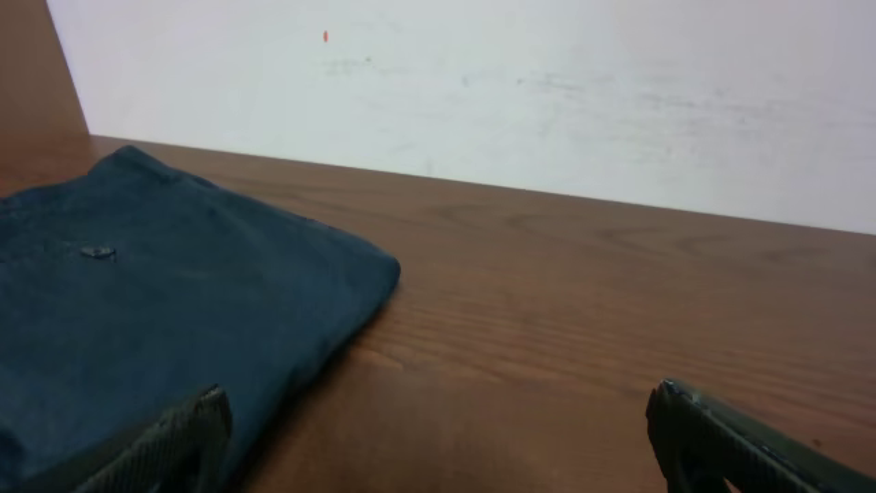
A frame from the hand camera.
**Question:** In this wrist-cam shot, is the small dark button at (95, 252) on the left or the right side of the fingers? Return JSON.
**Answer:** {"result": "left"}

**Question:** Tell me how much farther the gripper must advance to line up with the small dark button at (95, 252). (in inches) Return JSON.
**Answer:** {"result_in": 6.2}

